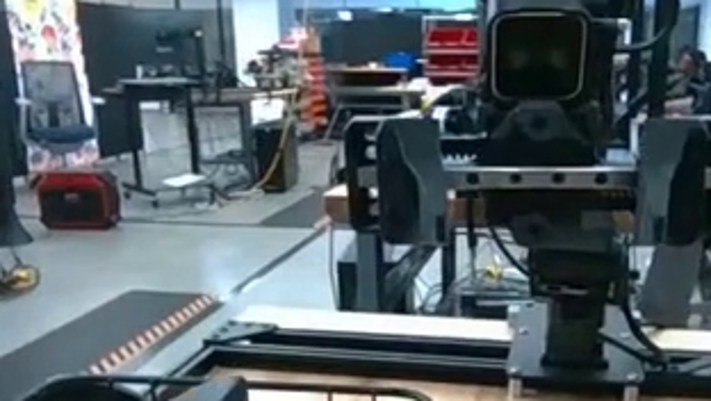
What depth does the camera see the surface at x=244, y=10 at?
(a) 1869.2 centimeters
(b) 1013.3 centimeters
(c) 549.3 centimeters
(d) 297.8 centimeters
c
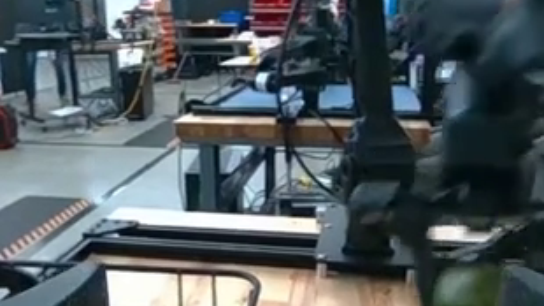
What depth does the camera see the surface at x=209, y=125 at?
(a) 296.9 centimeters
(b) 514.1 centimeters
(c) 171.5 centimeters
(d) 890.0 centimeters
c
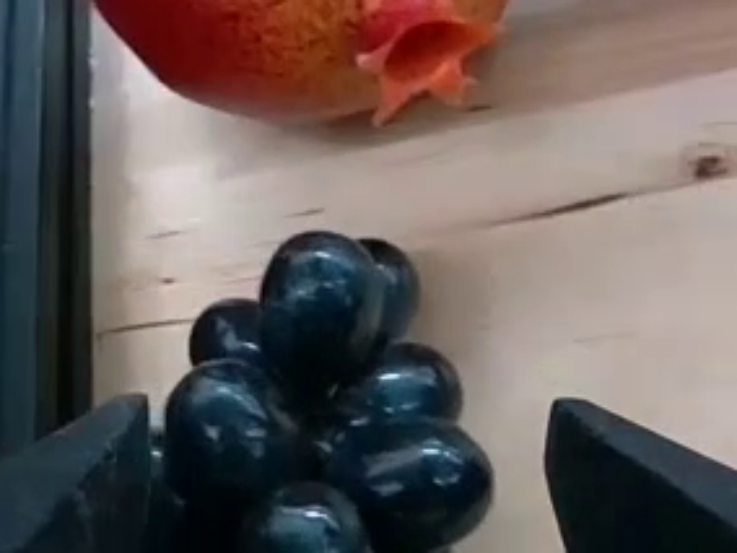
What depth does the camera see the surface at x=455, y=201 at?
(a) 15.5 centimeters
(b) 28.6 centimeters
a
